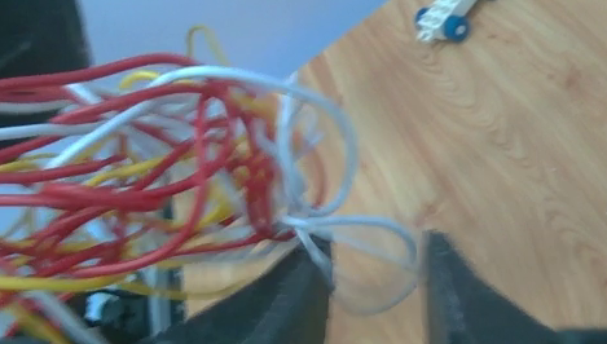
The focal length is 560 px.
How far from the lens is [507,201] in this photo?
45.2 cm

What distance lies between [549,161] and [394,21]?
0.308m

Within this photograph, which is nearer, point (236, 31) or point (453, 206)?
point (453, 206)

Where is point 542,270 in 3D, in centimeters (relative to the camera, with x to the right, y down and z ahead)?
(18.4, 7.6, 40.2)

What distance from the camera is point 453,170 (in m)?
0.505

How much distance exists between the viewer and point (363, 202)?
1.818 ft

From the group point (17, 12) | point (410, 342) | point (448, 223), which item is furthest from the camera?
point (448, 223)

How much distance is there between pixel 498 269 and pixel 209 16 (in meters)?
0.488

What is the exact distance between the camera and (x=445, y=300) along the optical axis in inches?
3.60

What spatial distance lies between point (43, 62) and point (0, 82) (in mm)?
31

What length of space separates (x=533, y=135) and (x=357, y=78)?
9.84 inches

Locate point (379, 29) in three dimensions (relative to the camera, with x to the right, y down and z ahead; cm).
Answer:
(9.7, -17.8, 68.8)

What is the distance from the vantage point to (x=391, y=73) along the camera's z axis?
24.90 inches

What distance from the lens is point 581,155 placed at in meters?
0.429

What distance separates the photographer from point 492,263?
1.418ft

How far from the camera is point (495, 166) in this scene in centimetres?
47.8

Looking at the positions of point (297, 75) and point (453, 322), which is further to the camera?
point (297, 75)

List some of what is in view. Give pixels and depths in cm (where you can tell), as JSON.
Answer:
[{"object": "little white toy car", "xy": [458, 0], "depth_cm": 58.3}, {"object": "cables", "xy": [74, 182]}]
